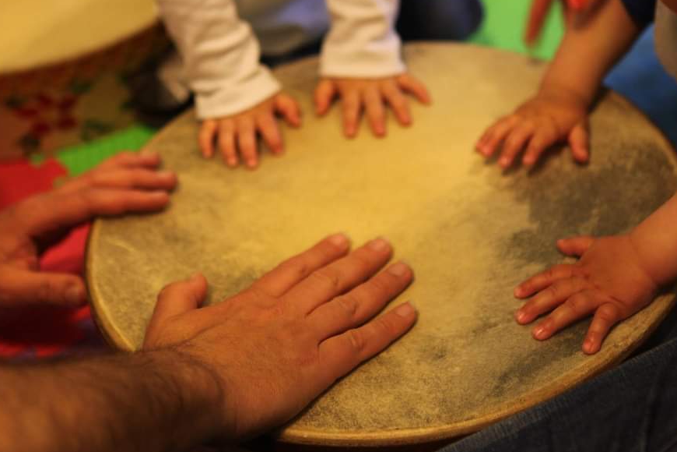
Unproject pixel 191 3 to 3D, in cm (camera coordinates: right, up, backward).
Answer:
(-20, 30, -103)

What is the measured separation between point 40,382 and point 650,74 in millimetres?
1094

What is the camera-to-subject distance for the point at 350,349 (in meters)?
0.69

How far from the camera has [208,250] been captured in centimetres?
82

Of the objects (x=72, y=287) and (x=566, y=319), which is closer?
(x=566, y=319)

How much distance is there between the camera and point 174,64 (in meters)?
1.27

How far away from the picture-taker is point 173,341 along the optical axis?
2.26ft

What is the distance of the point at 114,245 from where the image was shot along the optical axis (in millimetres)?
826

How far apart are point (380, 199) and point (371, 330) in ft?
0.64

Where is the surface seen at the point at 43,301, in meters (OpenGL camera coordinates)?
(-0.36, -0.09, -0.93)

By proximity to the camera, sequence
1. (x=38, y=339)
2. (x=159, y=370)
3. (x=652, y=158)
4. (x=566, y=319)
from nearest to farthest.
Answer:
(x=159, y=370), (x=566, y=319), (x=652, y=158), (x=38, y=339)

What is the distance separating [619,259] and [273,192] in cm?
38

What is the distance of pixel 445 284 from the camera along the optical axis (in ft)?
2.49

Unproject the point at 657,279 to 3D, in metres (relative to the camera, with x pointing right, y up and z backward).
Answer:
(0.29, -0.05, -0.70)

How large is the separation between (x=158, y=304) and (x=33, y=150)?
0.75 m

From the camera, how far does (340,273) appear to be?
2.48ft

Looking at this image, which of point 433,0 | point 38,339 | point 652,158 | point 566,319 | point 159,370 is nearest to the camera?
point 159,370

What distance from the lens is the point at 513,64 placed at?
0.99 m

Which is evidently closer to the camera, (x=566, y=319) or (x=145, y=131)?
(x=566, y=319)

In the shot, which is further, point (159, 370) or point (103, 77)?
point (103, 77)

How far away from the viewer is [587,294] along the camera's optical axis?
0.70 metres

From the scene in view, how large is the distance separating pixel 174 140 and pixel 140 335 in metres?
0.31

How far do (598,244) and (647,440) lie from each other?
7.5 inches
